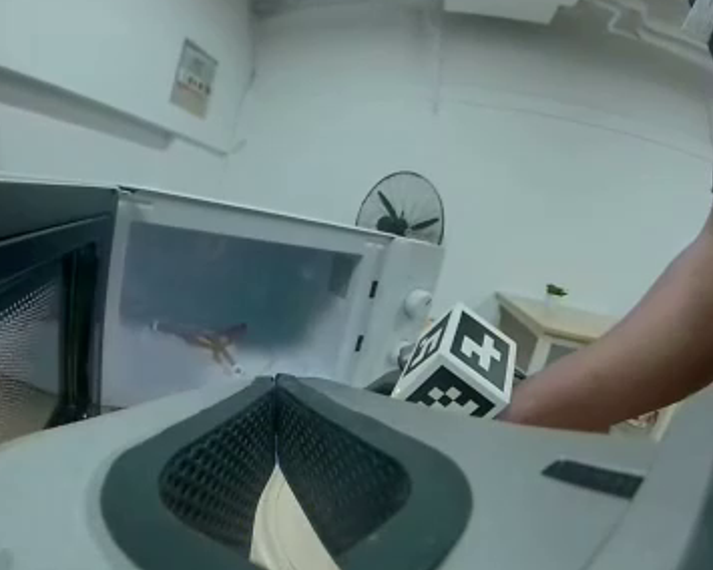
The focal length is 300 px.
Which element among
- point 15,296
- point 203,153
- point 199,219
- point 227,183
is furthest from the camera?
point 227,183

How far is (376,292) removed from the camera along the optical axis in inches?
17.01

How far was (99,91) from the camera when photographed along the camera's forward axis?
44.51 inches

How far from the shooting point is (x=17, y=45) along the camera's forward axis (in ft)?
1.848

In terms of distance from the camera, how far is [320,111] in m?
2.353

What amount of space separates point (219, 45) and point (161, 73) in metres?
0.756

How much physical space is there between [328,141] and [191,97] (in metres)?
1.209

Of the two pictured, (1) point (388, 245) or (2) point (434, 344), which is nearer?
(2) point (434, 344)

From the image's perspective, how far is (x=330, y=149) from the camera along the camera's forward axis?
2.388 metres

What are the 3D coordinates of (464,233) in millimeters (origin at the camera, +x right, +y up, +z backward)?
(817, 362, -2313)

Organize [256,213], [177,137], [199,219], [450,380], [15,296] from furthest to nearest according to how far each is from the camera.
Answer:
[177,137]
[256,213]
[199,219]
[450,380]
[15,296]

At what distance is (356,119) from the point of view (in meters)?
2.317

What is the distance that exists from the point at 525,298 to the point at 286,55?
2.905m

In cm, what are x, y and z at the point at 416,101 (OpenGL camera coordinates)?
(55.1, 143.1, -222.4)

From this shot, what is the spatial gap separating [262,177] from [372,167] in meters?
0.988

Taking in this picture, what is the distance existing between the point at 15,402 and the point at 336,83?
2.847m

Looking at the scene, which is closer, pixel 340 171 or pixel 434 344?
pixel 434 344

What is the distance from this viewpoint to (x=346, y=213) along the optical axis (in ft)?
7.990

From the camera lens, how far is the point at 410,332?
1.467 feet

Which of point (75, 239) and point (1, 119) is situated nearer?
point (75, 239)

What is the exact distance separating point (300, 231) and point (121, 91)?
2.025 metres

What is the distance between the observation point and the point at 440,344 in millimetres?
227

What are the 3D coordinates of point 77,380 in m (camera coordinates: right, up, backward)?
(-0.218, -0.091, -0.182)
